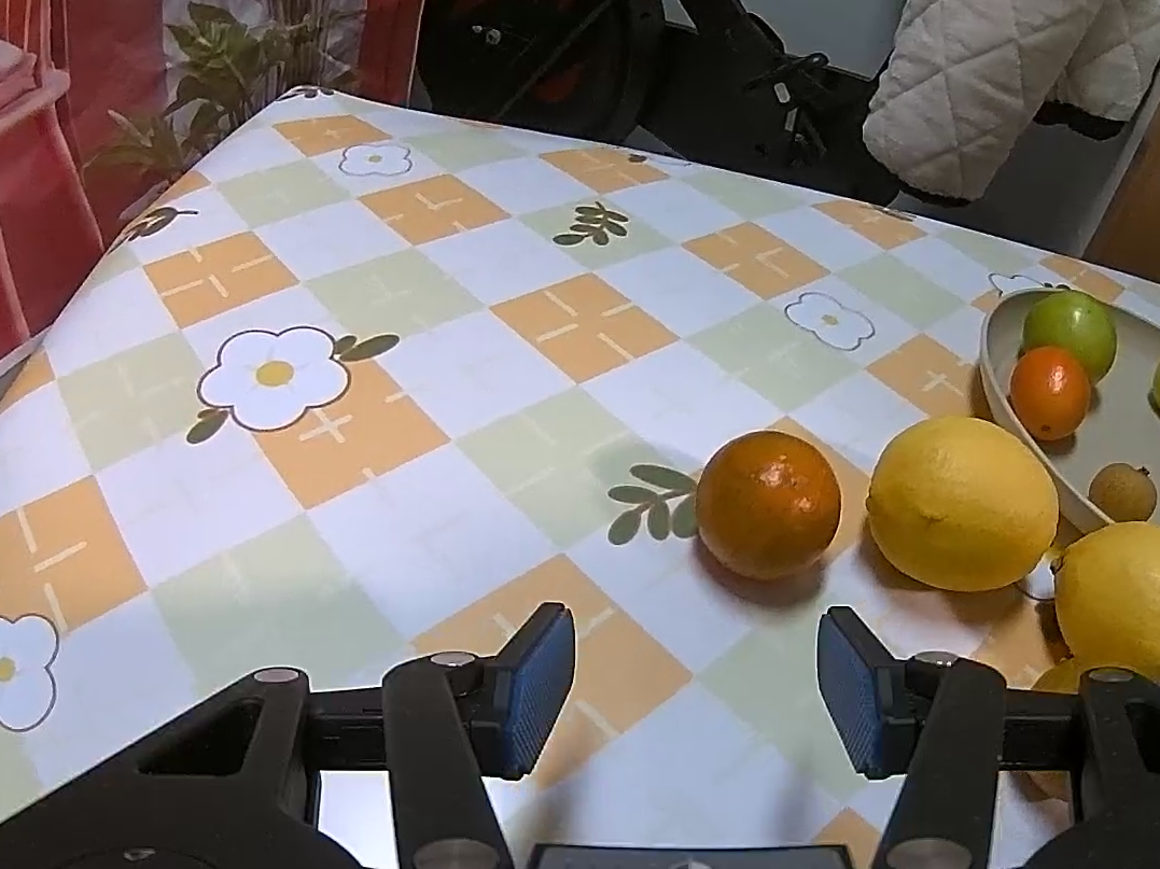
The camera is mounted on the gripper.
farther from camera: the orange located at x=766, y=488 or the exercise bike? The exercise bike
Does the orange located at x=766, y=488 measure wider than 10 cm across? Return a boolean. False
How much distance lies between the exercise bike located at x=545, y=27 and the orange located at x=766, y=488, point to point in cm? 110.7 cm
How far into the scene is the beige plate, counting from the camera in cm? 35.1 cm
